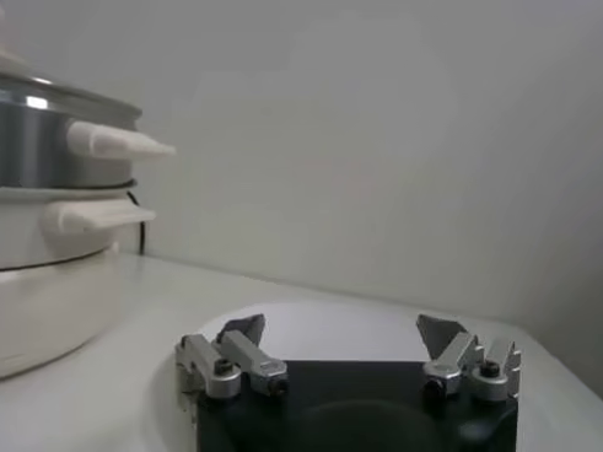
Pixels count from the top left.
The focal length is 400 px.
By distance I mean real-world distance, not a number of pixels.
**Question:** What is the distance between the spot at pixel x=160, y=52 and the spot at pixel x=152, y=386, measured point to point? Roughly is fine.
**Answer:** approx 52 cm

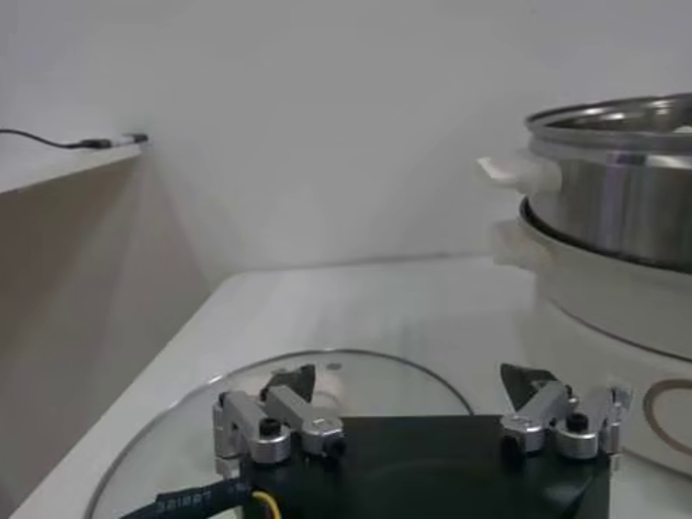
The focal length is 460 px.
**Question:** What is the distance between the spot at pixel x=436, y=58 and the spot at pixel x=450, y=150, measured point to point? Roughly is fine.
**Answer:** approx 12 cm

